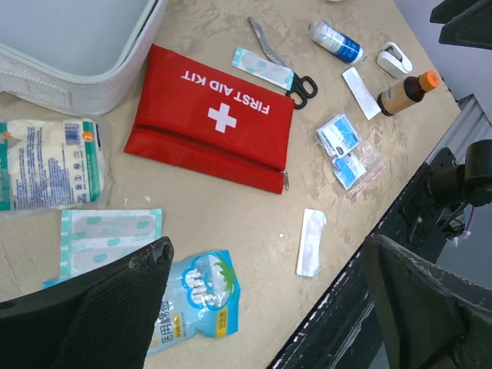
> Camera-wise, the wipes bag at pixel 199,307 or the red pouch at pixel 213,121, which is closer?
wipes bag
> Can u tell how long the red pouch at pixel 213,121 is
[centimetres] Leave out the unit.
18.1
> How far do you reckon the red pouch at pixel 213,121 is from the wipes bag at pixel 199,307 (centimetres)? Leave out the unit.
20.4
